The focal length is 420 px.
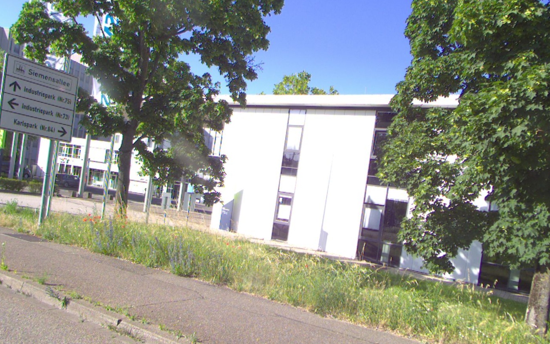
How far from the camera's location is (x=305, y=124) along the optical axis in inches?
962

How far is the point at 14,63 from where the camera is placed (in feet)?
35.4

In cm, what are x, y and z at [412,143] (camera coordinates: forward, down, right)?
(995, -63, 325)

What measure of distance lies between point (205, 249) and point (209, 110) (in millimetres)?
5779

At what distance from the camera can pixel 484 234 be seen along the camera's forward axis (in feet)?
28.7

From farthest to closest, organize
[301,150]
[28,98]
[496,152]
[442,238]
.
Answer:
[301,150], [28,98], [442,238], [496,152]

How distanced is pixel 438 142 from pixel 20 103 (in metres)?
10.3

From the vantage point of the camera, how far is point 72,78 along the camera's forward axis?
11982 millimetres

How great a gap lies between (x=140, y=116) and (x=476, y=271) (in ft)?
51.1

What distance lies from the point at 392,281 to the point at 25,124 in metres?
13.0

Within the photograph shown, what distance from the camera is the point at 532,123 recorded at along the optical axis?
16.0 feet

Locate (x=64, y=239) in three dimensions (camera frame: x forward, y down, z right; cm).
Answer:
(1011, 157, -507)

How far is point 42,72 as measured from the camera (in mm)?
11348

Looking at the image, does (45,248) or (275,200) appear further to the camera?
(275,200)

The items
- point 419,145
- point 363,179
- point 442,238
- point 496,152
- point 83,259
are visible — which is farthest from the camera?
point 363,179

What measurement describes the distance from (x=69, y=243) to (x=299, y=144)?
16173 mm

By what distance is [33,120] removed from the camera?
11204 mm

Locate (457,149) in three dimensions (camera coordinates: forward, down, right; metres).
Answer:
(9.31, -0.47, 4.06)

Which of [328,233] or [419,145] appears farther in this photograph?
[328,233]

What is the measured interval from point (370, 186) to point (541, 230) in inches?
575

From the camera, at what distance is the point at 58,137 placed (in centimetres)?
1174

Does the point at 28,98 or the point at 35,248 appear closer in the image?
the point at 35,248

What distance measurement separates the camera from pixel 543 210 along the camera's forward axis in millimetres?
7332
